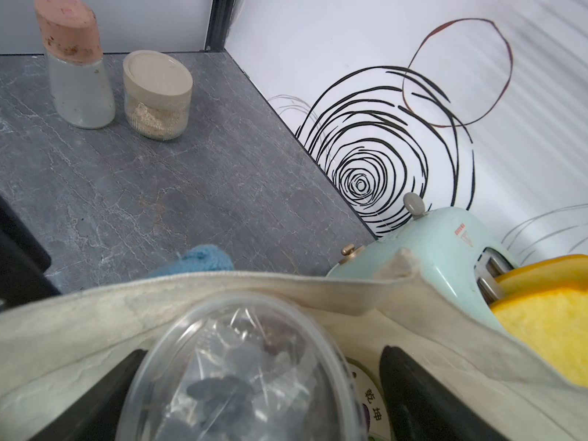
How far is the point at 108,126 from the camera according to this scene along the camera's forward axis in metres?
0.304

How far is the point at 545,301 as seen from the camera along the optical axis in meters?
0.201

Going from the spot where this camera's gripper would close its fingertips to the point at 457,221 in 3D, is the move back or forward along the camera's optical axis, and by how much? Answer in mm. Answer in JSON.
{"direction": "forward", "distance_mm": 160}

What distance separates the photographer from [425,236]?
0.229 metres

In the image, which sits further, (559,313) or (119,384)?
(559,313)

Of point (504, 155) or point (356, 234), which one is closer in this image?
point (504, 155)

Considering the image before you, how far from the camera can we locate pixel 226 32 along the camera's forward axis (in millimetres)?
526

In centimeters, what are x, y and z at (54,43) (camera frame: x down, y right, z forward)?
(-16.2, -23.5, 21.6)

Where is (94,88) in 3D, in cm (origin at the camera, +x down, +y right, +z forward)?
(-14.4, -23.3, 26.3)

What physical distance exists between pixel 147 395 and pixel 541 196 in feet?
1.471

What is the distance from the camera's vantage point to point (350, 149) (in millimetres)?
466

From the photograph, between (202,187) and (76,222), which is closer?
(76,222)

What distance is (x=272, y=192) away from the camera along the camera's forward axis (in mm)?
390

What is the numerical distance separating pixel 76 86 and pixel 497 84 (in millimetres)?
495

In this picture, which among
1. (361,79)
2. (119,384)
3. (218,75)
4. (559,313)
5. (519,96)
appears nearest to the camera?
(119,384)

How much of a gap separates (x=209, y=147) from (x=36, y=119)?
0.681 ft

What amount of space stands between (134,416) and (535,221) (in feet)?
1.506

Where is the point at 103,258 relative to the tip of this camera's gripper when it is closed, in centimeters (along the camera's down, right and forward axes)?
(-1.4, -18.5, 13.7)

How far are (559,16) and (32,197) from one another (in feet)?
1.841

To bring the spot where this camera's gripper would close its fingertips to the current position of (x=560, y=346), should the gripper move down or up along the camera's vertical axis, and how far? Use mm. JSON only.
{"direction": "down", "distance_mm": 34}

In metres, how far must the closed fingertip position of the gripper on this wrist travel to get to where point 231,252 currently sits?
0.223

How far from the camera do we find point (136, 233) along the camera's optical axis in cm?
25.9

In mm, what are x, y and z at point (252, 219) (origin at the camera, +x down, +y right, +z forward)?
(-1, -61, 345)

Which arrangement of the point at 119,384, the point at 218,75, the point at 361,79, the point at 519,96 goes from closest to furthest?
the point at 119,384
the point at 519,96
the point at 361,79
the point at 218,75

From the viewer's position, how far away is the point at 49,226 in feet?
0.724

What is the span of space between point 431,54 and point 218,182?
334mm

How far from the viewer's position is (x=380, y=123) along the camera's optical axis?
42.2cm
